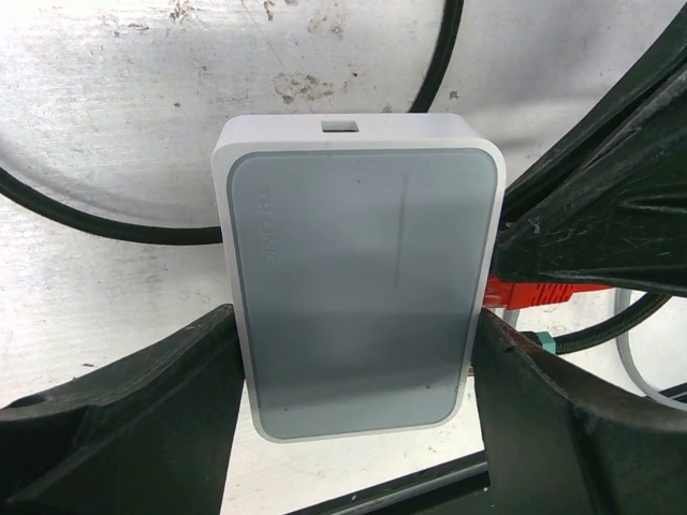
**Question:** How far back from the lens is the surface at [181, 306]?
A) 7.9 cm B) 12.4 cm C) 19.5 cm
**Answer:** C)

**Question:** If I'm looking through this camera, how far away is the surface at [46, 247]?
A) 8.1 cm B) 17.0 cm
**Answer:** B)

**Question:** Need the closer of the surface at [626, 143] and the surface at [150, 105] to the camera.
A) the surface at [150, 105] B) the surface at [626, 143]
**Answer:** B)

